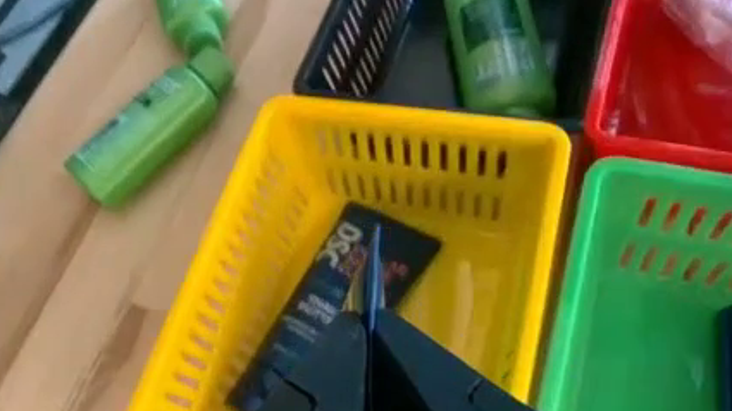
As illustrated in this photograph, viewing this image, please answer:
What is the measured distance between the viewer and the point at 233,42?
326mm

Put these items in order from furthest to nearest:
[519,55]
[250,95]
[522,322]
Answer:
[250,95]
[519,55]
[522,322]

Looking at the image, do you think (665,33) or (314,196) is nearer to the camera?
(314,196)

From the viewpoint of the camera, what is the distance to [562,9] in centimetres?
29.2

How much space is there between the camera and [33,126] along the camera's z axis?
12.59 inches

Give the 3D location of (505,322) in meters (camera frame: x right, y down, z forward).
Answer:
(0.052, 0.045, 0.214)

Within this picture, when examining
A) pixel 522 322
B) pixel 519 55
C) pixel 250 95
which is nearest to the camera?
pixel 522 322

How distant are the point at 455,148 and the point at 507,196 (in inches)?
1.12

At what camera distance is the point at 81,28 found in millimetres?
358

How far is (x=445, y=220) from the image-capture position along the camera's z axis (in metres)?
0.239

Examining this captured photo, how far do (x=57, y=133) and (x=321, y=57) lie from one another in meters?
0.180

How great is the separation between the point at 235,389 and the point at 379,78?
168mm

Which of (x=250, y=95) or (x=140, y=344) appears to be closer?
(x=140, y=344)

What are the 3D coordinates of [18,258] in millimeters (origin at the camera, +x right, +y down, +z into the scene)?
(-181, 28, 274)

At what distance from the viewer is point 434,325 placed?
8.71 inches

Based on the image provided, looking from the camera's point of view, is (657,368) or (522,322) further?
(657,368)

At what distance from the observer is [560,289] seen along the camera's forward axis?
0.166 metres

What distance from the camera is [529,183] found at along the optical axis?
0.209 meters

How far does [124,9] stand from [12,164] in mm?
126

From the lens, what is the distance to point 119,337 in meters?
0.243

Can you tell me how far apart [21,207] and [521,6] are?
27.6 centimetres

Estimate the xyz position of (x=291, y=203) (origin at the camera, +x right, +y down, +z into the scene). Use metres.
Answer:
(-0.032, -0.001, 0.233)

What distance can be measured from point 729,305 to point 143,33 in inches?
13.16
